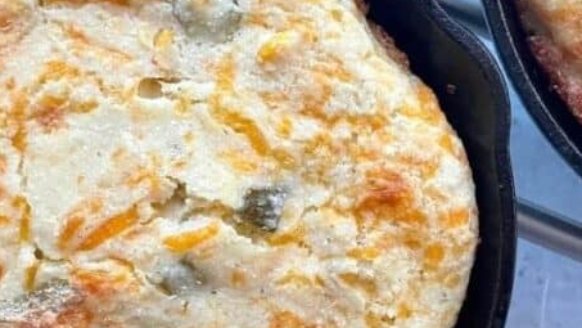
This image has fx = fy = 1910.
| required jaw opening for the orange cheese streak at [109, 229] | 0.2in |
| est. length of the orange cheese streak at [109, 229] | 0.7in |
| real distance the baked cornbread round at [144, 234] to the orange cheese streak at [109, 229] | 0.4in |
